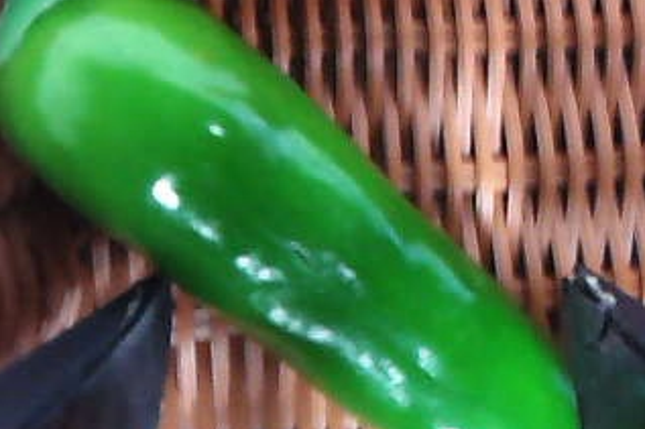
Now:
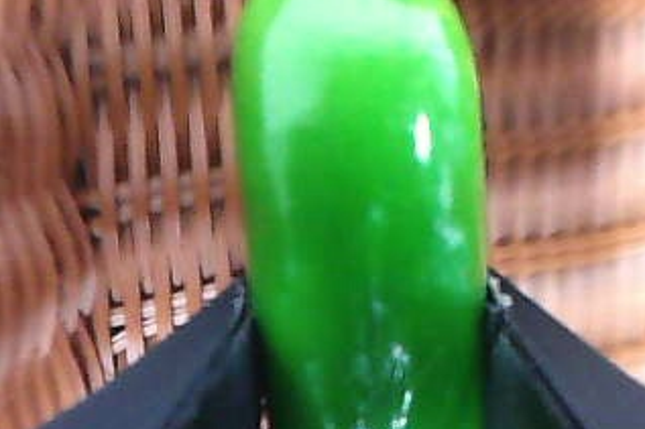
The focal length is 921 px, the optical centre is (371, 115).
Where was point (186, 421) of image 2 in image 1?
on the gripper
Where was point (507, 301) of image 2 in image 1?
on the gripper
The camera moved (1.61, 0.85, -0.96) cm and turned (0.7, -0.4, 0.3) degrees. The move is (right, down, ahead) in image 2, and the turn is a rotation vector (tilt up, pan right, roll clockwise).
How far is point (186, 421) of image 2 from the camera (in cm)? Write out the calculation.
Match in image 1: it moves with the camera, so can't triangulate
Estimated depth ≈ 9.2 cm
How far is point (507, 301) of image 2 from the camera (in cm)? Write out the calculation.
Match in image 1: it moves with the camera, so can't triangulate
Estimated depth ≈ 11.7 cm
